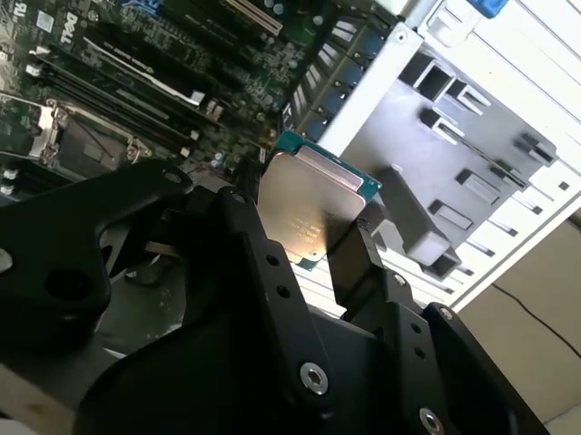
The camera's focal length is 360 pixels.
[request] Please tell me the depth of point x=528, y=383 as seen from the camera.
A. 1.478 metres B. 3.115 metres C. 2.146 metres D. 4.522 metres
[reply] C
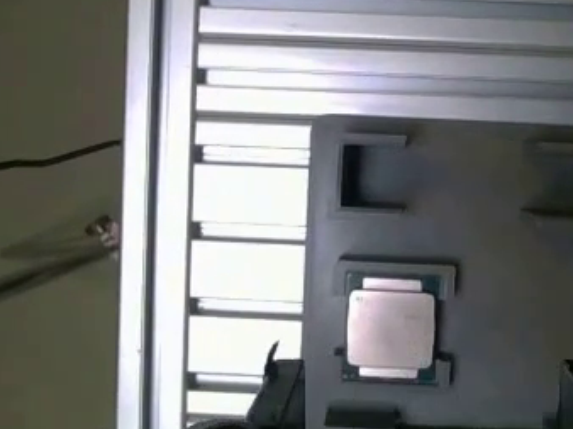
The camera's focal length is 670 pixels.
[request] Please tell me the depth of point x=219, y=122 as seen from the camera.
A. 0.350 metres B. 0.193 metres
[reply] A
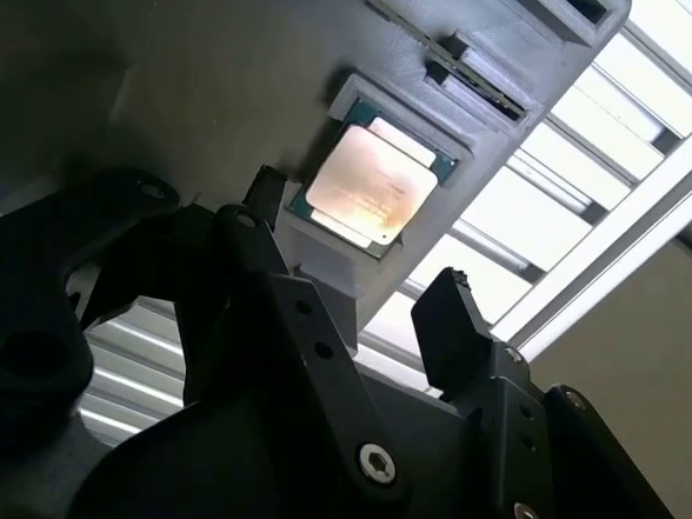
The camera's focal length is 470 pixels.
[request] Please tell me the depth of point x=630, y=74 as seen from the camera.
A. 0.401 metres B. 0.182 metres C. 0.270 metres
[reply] B
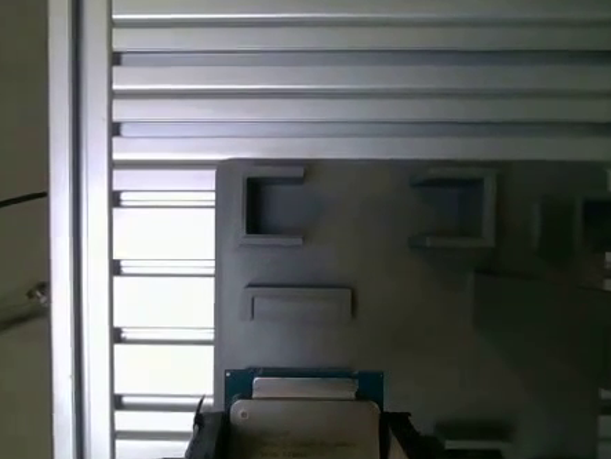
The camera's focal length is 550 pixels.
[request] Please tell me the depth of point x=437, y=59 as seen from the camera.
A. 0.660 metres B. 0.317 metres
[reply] B
